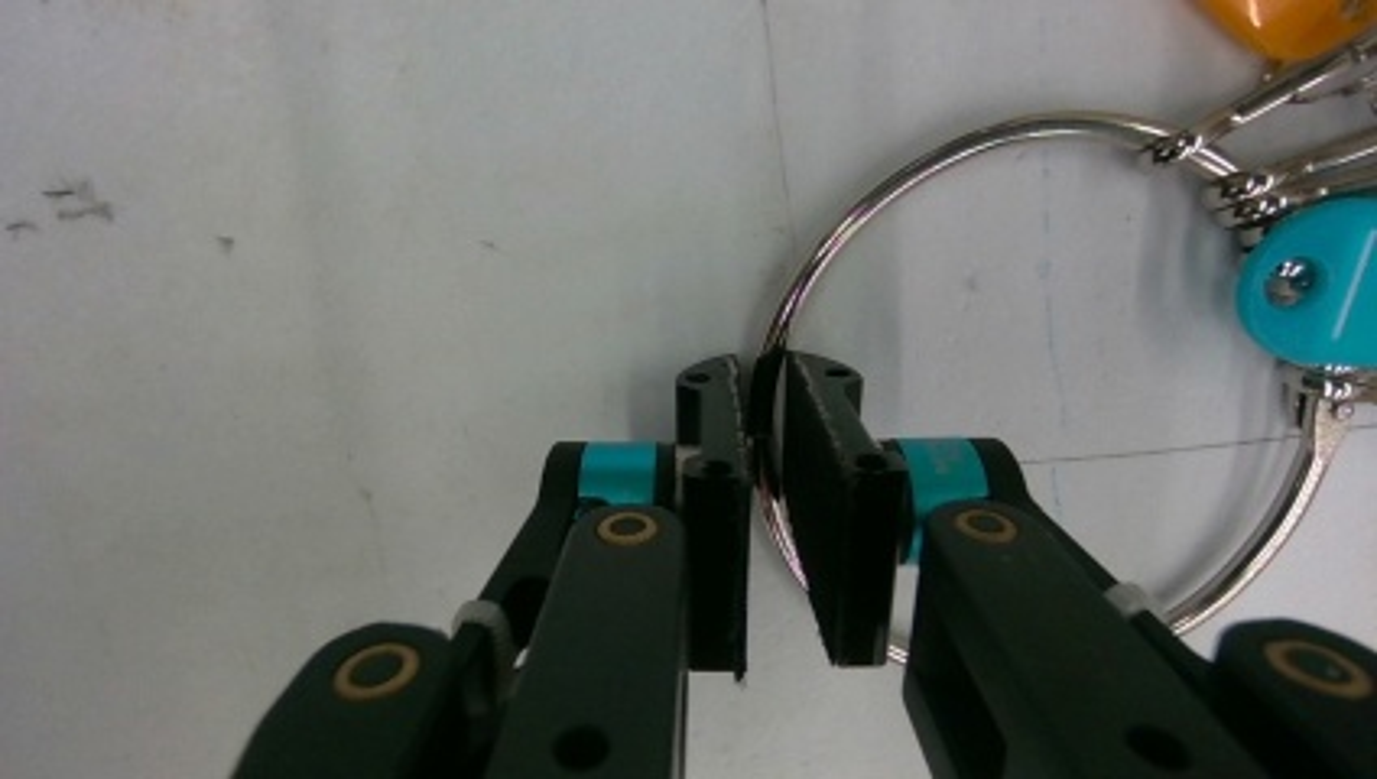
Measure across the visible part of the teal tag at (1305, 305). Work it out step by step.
Actual size ≈ 2.1 cm
Endpoints: (1305, 209), (1305, 365)
Size in pixels = 365 − 209 = 156 px
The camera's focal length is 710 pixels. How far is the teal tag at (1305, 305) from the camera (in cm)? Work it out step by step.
Distance from the camera = focal length × actual size / size in pixels = 710 × 2.1 / 156 = 9.6 cm
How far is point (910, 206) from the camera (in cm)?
9.8
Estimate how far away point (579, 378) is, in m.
0.105
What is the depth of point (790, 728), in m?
0.120
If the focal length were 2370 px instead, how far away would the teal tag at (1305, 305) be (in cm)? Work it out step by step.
Distance from the camera = focal length × actual size / size in pixels = 2370 × 2.1 / 156 = 31.9 cm
